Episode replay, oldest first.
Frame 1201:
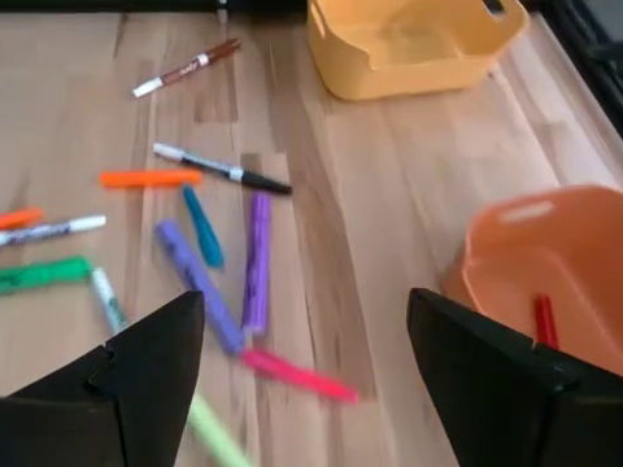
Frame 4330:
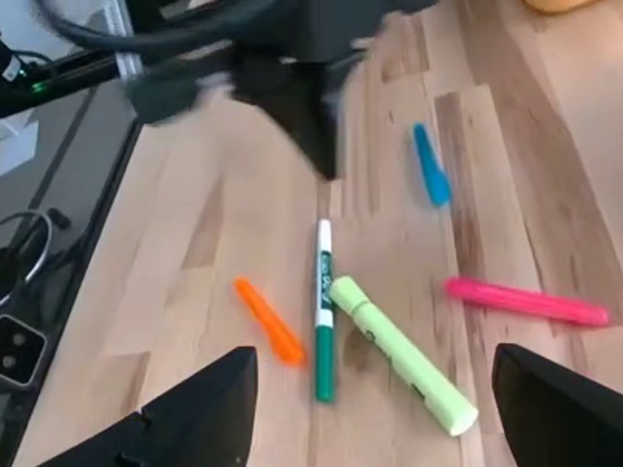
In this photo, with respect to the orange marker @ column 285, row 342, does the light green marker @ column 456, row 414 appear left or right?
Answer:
Right
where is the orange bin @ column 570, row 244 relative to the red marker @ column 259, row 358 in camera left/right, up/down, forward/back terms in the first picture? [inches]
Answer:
10.1 inches right, 3.1 inches up and 1.8 inches forward
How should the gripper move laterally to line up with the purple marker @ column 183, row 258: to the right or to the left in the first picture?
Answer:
Left
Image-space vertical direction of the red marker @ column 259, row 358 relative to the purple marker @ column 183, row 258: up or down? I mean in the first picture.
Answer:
Down
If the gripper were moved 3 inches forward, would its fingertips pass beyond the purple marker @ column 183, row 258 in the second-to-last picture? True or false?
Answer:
False
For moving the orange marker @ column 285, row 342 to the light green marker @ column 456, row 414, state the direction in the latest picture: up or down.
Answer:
Down
